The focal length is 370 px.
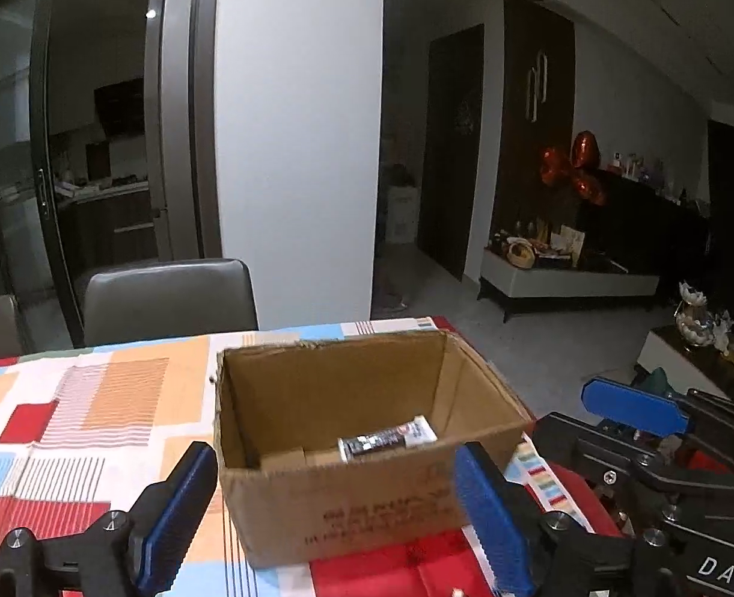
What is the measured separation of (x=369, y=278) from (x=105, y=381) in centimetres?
117.2

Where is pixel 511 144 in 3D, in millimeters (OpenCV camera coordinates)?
(989, -1068, 2231)

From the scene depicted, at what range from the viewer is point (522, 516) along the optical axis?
0.07m

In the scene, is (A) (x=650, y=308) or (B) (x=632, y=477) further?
(A) (x=650, y=308)

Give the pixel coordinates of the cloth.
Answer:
(9, 422)

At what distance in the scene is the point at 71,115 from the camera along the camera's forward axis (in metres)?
2.31

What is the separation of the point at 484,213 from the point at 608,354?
1303mm

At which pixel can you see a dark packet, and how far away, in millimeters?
(386, 440), 387 millimeters

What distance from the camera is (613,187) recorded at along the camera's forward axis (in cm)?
242.2

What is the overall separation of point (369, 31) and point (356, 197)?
0.67m

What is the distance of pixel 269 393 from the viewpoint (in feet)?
1.13

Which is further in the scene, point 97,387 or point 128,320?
point 128,320

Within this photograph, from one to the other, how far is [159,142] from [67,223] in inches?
87.27

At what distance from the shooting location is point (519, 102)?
2.10 meters

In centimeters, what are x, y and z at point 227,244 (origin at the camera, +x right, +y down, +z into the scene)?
(-51.7, -21.5, 131.3)

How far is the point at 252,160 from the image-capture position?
121.1 cm

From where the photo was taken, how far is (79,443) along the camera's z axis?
0.35m

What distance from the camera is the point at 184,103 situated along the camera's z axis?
1.13m
